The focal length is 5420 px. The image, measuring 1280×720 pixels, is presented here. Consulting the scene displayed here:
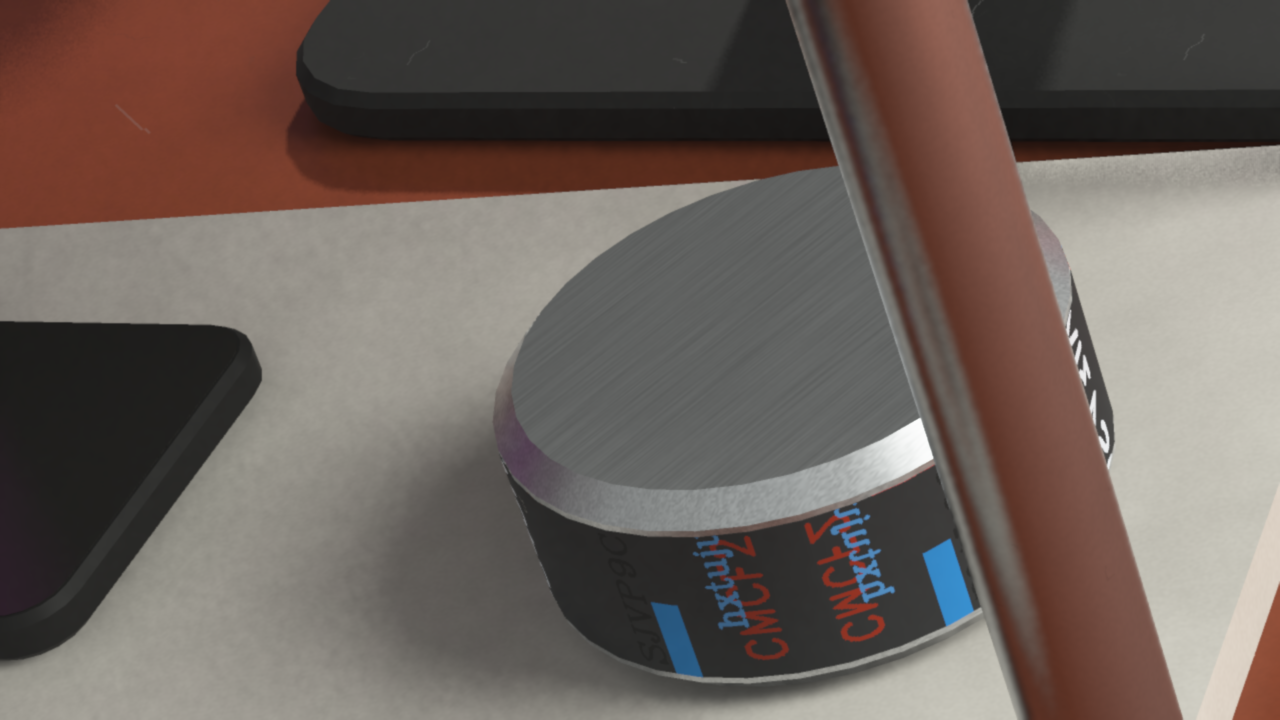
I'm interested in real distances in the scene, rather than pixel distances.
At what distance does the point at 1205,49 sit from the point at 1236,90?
0.015 m

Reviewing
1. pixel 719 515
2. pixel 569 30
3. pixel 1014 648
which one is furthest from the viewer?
pixel 569 30

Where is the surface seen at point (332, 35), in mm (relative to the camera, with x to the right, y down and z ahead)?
(-54, -57, 946)

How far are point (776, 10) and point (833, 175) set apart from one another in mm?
120

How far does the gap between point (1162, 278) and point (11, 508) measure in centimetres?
18.0

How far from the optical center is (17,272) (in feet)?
2.988

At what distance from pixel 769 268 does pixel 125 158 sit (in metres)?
0.208

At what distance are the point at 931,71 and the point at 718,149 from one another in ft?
0.897

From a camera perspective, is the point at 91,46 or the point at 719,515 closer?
the point at 719,515

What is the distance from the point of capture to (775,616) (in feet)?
2.435

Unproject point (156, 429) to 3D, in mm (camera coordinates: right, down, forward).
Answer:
(-75, 11, 841)

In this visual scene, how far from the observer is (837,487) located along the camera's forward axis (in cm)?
73.2

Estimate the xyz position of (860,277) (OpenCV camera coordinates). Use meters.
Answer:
(0.031, -0.012, 0.768)

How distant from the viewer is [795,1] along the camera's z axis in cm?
62.3

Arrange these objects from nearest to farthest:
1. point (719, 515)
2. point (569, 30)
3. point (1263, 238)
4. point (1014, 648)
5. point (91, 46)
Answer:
point (1014, 648), point (719, 515), point (1263, 238), point (569, 30), point (91, 46)

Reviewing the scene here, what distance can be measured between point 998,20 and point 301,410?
133 millimetres

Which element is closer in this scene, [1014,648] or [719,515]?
[1014,648]

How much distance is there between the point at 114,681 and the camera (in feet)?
2.635

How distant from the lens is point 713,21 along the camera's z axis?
912 mm

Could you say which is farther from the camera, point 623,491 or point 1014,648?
point 623,491

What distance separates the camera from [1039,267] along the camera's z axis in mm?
646

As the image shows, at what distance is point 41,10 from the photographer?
1008 millimetres

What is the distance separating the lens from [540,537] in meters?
0.763
